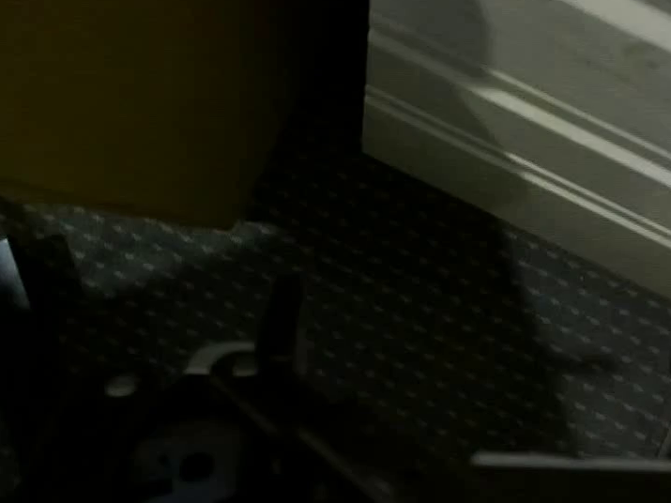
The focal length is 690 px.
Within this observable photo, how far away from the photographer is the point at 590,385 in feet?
2.731

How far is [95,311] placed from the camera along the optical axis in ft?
2.789

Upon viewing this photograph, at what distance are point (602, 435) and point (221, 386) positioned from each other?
2.709 ft

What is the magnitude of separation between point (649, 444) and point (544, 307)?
21.3 centimetres

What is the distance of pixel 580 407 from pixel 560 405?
0.024 m

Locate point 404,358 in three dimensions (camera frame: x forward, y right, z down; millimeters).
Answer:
(841, 86, 131)

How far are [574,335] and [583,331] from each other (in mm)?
11

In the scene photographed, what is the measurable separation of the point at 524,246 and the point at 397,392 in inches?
9.30

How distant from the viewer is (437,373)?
84.0 cm

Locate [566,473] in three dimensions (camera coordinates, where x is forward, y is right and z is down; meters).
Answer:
(0.097, 0.033, 0.031)

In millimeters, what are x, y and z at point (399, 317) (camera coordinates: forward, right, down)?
(838, 78, 80)

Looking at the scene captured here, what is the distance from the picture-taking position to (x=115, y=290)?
85.0cm

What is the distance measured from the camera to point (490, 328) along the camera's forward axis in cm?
83.4

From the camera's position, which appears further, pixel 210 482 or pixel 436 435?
pixel 436 435

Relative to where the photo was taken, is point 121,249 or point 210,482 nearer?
point 210,482

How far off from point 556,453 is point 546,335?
145 millimetres

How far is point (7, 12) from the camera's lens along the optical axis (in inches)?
8.42

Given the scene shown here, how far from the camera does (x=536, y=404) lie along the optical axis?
2.743ft

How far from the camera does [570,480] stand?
9.4 centimetres

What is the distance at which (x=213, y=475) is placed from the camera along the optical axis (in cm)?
11.8
